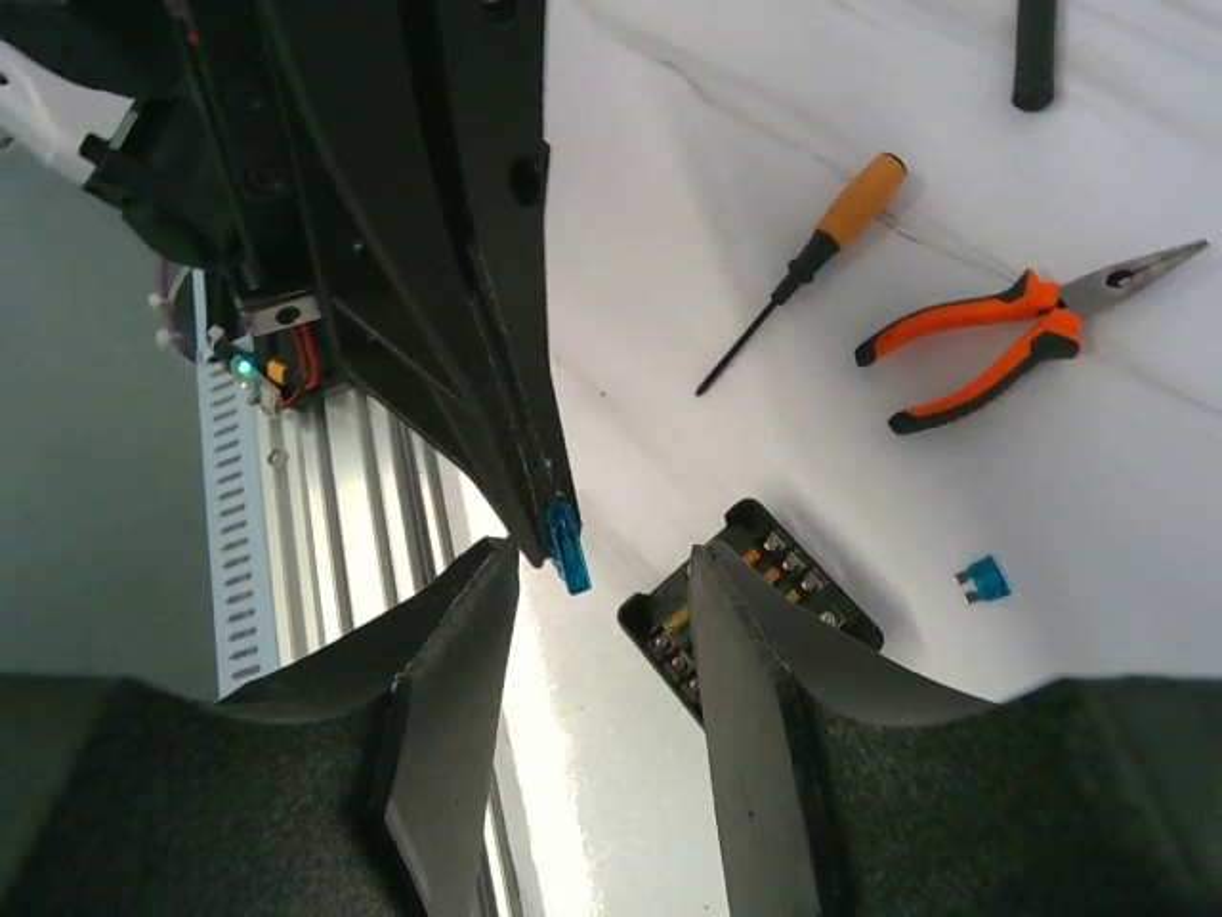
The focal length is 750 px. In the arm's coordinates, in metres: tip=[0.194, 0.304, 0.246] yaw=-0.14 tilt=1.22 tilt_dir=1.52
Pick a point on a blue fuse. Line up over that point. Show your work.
Blue fuse: pixel (562, 514)
Where the gripper would land: (722, 656)
Error right in the picture ≈ -0.011 m
Error up in the picture ≈ 0.013 m
Picture right, in the arm's axes = (cos(yaw), sin(yaw)) = (cos(-0.14), sin(-0.14)) = (0.990, -0.140)
Picture up, in the arm's axes = (-sin(yaw), cos(yaw)) = (0.140, 0.990)
Move = error right × picture right + error up × picture up = -0.011 × (0.990, -0.140) + 0.013 × (0.140, 0.990) = (-0.009, 0.014) m
Goal = tip + move = (0.194, 0.304) + (-0.009, 0.014) = (0.185, 0.318) m
Length of the move = √((-0.009)² + 0.014²) = 0.017 m
Lined up before the move (within 0.02 m)? 0.017 < 0.02, so yes
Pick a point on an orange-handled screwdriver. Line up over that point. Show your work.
Orange-handled screwdriver: pixel (867, 195)
Where the gripper would land: (722, 656)
Error right in the picture ≈ 0.091 m
Error up in the picture ≈ 0.231 m
Picture right, in the arm's axes = (cos(yaw), sin(yaw)) = (cos(-0.14), sin(-0.14)) = (0.990, -0.140)
Picture up, in the arm's axes = (-sin(yaw), cos(yaw)) = (0.140, 0.990)
Move = error right × picture right + error up × picture up = 0.091 × (0.990, -0.140) + 0.231 × (0.140, 0.990) = (0.122, 0.216) m
Goal = tip + move = (0.194, 0.304) + (0.122, 0.216) = (0.316, 0.520) m
Length of the move = √(0.122² + 0.216²) = 0.248 m
Lined up before the move (within 0.02 m)? 0.248 ≥ 0.02, so no
